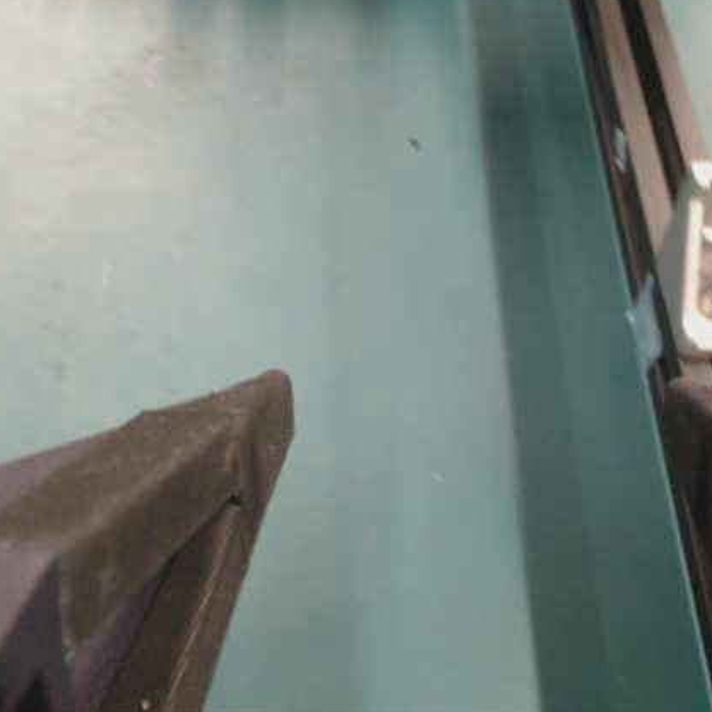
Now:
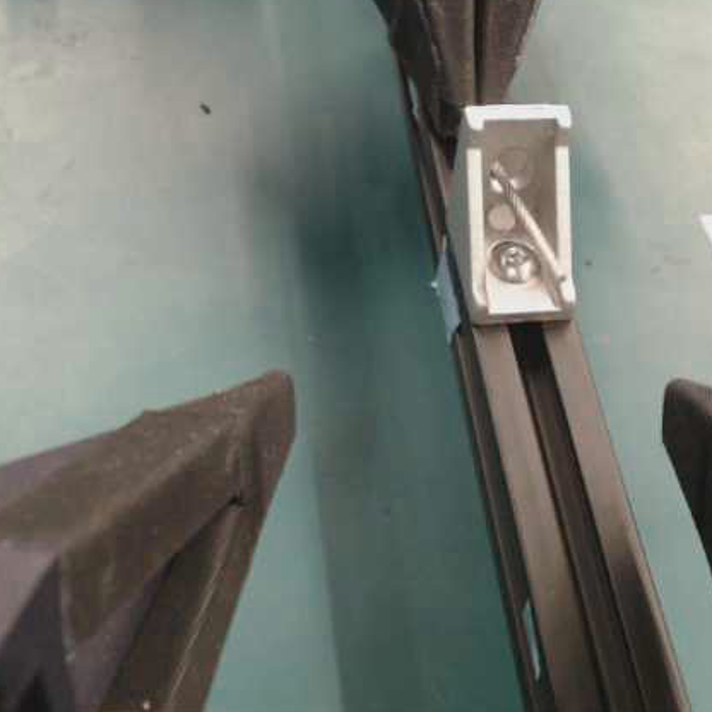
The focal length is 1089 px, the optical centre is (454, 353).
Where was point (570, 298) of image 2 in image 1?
out of view
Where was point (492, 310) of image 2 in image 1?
[700, 345]
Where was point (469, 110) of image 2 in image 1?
[695, 167]
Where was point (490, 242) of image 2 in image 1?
[700, 284]
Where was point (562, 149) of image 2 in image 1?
out of view
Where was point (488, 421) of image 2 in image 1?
hidden
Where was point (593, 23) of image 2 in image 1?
out of view
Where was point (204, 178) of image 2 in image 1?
[417, 206]
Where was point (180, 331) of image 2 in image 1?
[399, 340]
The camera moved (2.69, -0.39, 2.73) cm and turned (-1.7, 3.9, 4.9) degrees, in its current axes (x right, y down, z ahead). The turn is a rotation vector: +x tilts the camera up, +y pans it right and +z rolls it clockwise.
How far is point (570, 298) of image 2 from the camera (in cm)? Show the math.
Same point in image 1: out of view, so can't triangulate
Depth by eye ≈ 19.3 cm
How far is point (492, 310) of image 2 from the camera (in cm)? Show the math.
Same point in image 1: (700, 345)
Lens distortion: small
With the camera's turn undone = (700, 345) rotated by (1.7, -3.9, -4.9) degrees = (621, 295)
Shift in x = 621 − 492 = 129 px
Pixels from centre = 621 − 454 = 167 px
Depth = (focal length × move right − pixels from centre × move ahead) / shift = (1089 × 2.69 − 167 × 2.73) / 129 = (2929.41 − 455.91) / 129 = 2473.5 / 129 = 19.2 cm
